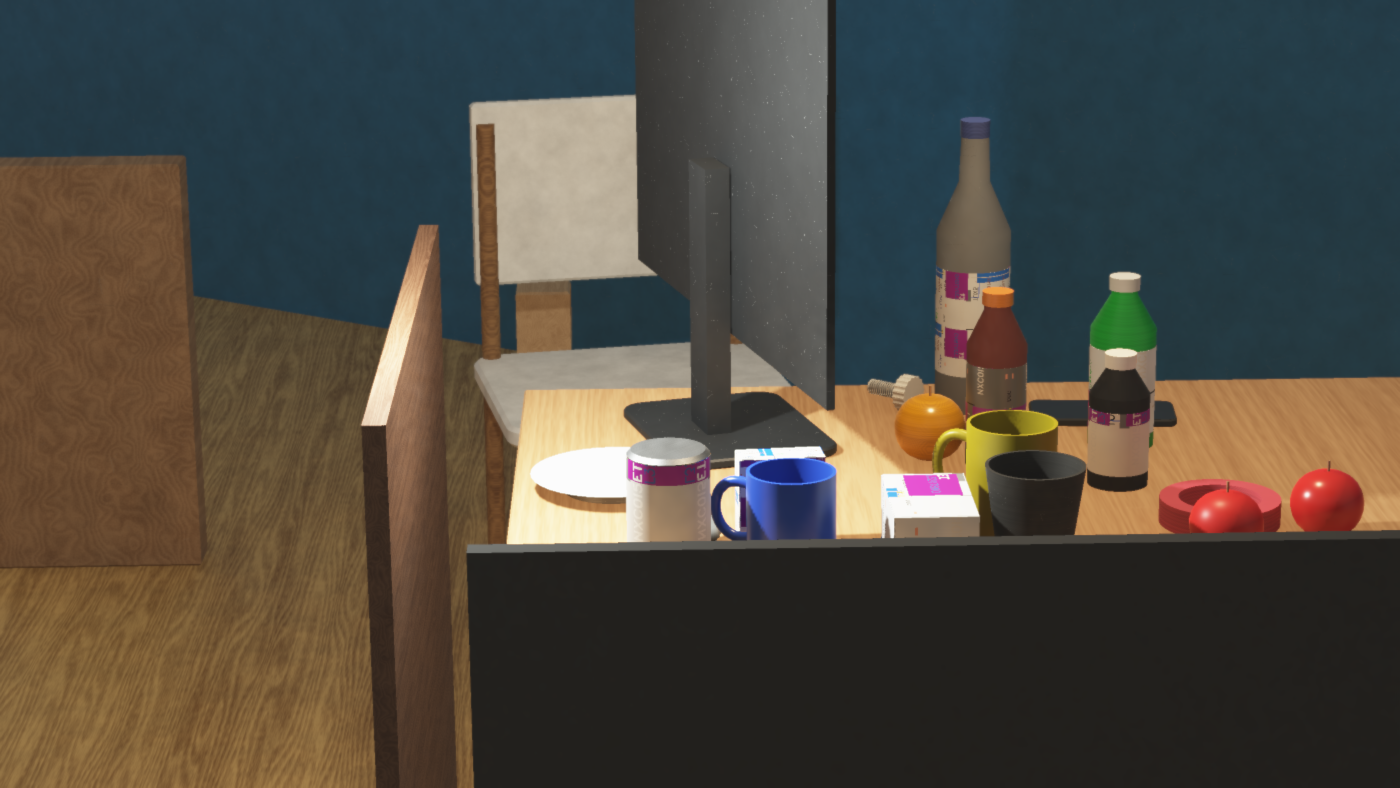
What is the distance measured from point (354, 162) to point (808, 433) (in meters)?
3.66

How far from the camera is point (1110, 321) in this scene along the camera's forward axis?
3034 mm

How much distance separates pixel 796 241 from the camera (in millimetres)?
2853

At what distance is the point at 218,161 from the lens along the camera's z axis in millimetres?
6830

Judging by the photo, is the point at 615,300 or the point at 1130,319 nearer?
the point at 1130,319

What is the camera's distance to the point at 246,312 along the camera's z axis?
682.1 cm

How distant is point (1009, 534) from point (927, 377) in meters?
3.26

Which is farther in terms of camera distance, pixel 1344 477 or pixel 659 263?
pixel 659 263

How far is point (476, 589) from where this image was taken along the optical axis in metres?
2.35

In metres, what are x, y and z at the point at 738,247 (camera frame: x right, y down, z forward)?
(0.038, -0.143, 3.026)

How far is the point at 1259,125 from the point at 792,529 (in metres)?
2.96

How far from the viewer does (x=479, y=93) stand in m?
6.38

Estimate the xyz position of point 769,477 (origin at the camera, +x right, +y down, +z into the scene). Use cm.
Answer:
(6.2, 7.4, 275.4)

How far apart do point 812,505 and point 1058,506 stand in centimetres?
21.3

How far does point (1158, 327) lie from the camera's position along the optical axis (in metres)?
5.65

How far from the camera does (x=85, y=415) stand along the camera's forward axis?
16.778 ft

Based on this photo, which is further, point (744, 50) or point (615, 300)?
point (615, 300)
